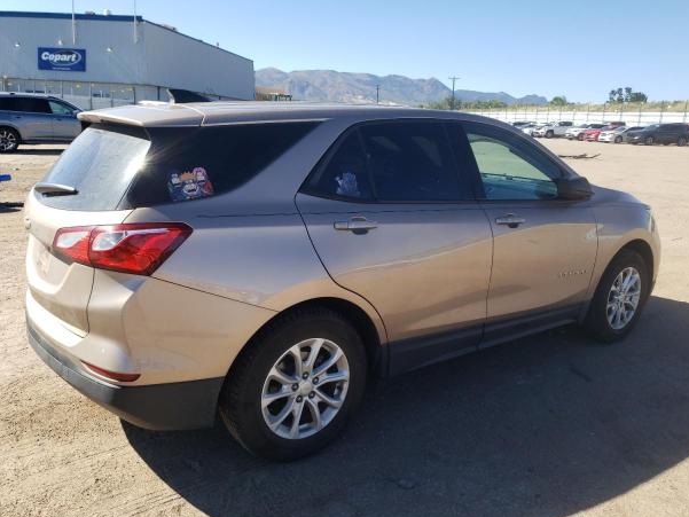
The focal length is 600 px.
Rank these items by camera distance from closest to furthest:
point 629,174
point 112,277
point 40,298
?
point 112,277 < point 40,298 < point 629,174

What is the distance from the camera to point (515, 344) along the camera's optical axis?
480 cm

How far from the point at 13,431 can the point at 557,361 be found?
3.60 m

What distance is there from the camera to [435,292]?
135 inches

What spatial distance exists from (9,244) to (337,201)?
5.85 meters

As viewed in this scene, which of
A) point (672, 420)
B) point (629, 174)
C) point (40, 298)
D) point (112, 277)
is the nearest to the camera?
point (112, 277)

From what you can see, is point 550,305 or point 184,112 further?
point 550,305

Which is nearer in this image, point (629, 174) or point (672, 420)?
point (672, 420)

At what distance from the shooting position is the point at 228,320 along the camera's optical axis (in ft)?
8.77

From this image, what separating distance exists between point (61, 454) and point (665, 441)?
3304 mm

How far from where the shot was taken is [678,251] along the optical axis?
26.2ft

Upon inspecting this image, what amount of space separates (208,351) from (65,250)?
78 centimetres

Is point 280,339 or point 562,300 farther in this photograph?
point 562,300

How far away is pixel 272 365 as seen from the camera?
2866 millimetres

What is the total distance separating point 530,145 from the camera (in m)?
4.22

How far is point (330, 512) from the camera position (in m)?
2.73

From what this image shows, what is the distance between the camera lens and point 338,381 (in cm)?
317

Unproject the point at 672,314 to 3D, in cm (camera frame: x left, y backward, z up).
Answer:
(-304, -555, -52)

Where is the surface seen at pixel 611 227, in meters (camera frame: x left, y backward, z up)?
(-2.01, -4.51, 0.23)

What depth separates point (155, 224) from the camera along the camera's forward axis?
257 cm

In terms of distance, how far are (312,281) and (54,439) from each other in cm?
168

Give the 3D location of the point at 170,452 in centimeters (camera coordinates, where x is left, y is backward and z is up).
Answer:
(92, -319, -103)

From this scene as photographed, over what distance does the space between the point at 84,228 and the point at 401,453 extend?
6.41 feet
